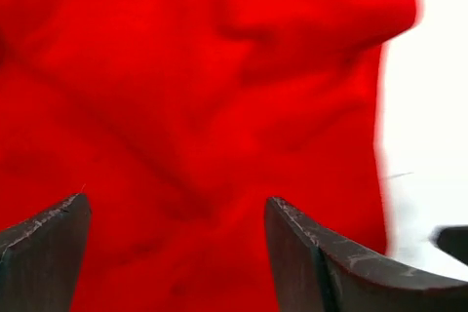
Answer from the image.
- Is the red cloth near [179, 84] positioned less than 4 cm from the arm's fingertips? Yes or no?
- no
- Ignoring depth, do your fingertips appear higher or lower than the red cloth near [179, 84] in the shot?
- lower
